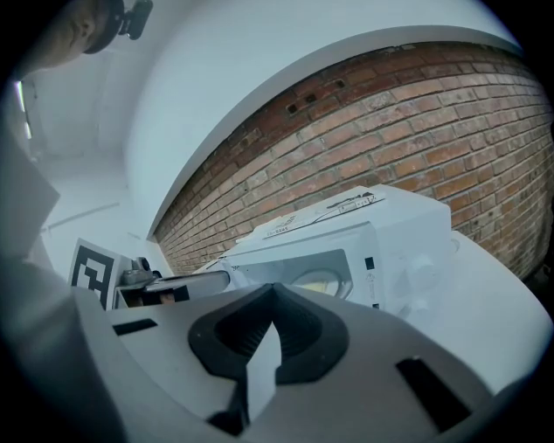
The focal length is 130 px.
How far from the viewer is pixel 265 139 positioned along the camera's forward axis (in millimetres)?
481

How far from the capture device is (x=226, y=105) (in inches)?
13.80

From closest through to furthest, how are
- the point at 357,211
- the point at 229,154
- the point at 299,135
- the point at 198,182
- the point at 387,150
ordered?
the point at 357,211, the point at 387,150, the point at 299,135, the point at 229,154, the point at 198,182

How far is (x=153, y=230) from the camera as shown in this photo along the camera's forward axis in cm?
130.9

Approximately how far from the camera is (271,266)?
495mm

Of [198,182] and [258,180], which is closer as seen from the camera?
[258,180]

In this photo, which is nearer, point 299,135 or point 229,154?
point 299,135

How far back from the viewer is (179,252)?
1233 millimetres

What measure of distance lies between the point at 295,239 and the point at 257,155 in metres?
0.448

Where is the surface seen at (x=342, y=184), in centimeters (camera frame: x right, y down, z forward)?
(22.2, -12.6, 41.7)

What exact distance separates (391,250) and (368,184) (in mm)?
345

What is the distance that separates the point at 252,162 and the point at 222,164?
0.631 ft

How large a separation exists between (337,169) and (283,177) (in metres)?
0.202

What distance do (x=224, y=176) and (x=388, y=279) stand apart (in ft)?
2.345

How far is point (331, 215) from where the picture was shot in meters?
0.220

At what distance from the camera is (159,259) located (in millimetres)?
1596

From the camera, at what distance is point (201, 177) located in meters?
0.712

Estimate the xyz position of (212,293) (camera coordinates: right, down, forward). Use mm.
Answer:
(-80, 89, 142)

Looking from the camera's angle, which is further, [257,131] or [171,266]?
[171,266]

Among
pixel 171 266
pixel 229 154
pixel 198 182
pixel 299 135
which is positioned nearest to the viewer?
pixel 299 135

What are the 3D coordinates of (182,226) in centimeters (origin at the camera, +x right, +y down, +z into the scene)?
(-83.4, 4.5, 101.4)

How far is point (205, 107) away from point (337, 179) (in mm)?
570

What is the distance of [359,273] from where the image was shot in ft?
0.578
